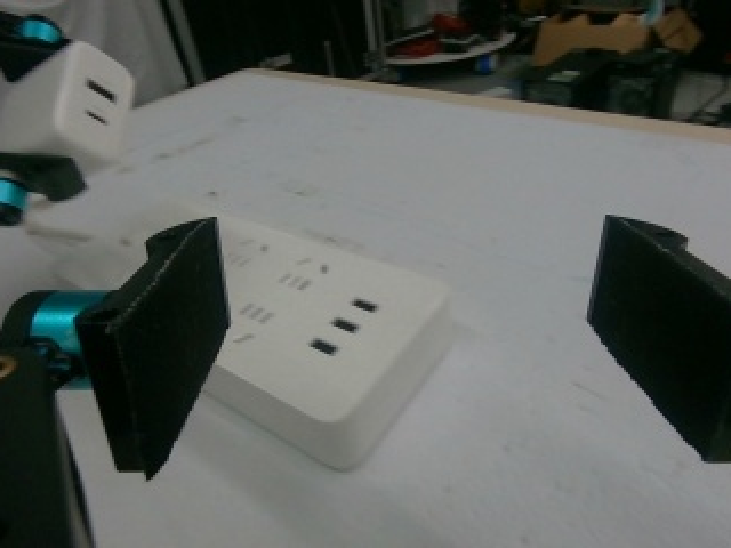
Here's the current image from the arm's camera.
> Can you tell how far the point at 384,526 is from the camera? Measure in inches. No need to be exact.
7
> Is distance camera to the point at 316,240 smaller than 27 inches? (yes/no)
Yes
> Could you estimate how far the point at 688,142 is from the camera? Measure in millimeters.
363
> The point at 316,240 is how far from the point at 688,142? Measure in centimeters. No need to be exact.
28
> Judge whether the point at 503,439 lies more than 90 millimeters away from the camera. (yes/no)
Yes
